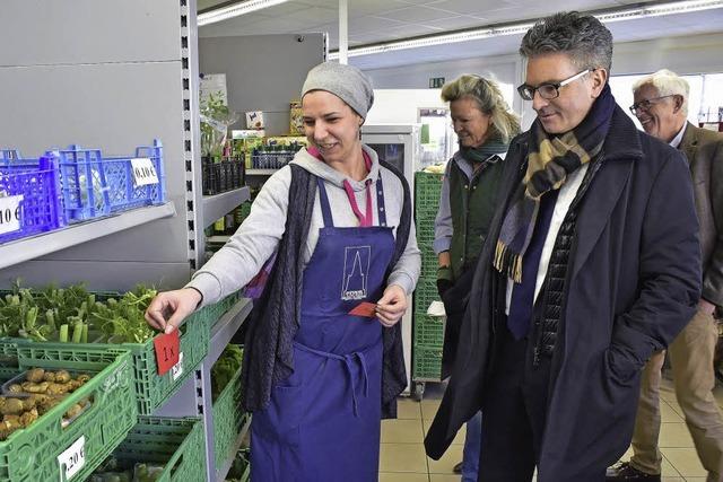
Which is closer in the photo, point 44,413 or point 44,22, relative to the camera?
point 44,413

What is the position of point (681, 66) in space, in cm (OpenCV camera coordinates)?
(572, -313, 986)

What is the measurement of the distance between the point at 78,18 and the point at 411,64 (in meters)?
13.1

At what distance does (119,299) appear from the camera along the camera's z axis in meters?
1.50

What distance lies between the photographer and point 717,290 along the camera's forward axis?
8.08ft

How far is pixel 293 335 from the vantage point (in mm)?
1720

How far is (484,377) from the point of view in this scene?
6.15 ft

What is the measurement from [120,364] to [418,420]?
9.71 feet

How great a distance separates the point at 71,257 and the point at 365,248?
89cm

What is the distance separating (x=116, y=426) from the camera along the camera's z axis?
1.06 metres

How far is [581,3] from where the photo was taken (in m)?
7.53

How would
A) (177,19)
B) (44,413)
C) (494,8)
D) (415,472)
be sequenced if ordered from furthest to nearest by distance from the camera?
(494,8) → (415,472) → (177,19) → (44,413)

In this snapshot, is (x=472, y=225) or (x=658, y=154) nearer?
(x=658, y=154)

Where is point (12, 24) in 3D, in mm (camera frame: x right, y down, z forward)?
(-961, -598, 1523)

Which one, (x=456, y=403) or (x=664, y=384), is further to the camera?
(x=664, y=384)

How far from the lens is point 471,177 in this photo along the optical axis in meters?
2.38

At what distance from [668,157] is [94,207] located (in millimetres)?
1444

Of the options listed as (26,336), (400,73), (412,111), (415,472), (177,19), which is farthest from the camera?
(400,73)

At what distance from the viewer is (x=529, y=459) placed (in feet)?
6.36

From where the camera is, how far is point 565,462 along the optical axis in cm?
161

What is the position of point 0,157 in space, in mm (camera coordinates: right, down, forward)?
(-719, -167, 1101)

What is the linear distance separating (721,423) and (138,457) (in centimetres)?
257

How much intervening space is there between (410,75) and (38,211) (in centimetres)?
1391
